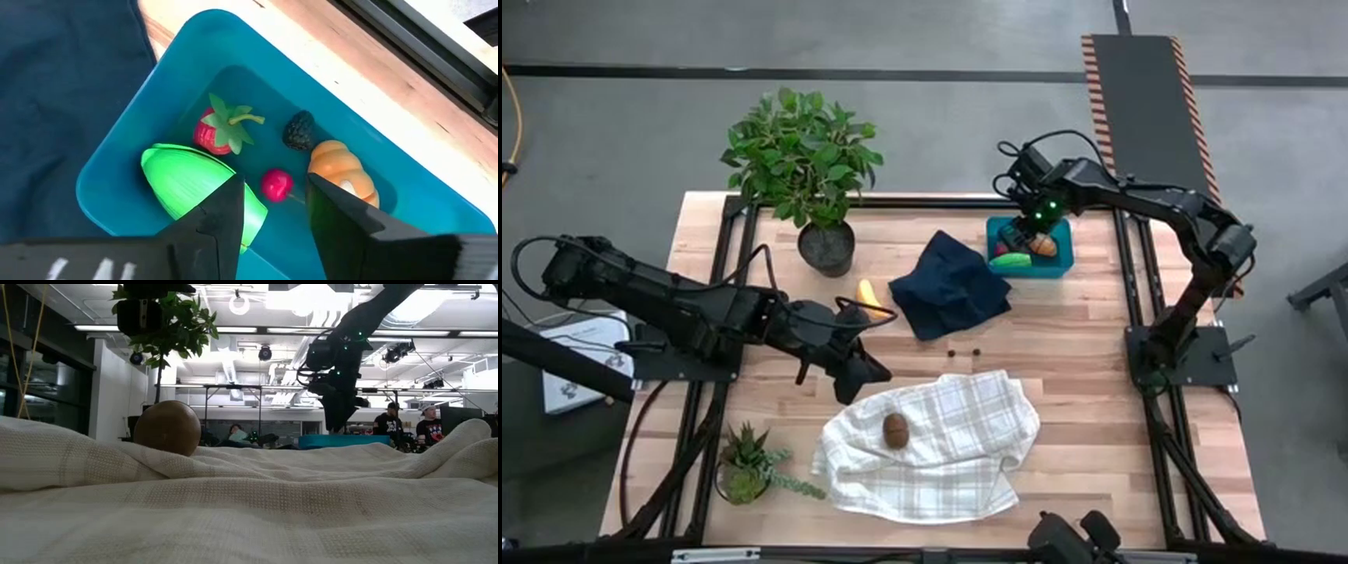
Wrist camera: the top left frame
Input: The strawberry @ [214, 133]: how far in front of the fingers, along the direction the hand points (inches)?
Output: around 2.1 in
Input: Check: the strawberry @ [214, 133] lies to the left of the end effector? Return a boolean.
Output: true
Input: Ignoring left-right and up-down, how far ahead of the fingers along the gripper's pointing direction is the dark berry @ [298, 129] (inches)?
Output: around 2.5 in
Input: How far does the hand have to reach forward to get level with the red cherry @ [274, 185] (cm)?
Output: around 6.2 cm
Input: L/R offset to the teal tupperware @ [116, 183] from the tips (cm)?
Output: 9.4 cm to the left
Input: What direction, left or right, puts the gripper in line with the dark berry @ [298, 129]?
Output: right
